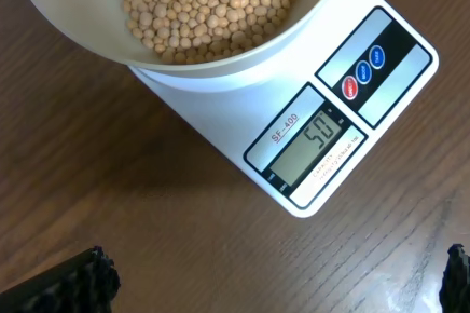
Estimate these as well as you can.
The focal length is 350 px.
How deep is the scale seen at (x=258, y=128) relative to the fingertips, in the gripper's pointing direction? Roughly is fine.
Roughly 15 cm.
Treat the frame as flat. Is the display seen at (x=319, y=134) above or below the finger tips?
The display seen at (x=319, y=134) appears above the finger tips in the frame.
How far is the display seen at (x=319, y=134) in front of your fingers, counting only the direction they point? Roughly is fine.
Around 15 cm forward.
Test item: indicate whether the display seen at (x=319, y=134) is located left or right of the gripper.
Right, judging by the image.
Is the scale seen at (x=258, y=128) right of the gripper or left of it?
Left, no doubt.
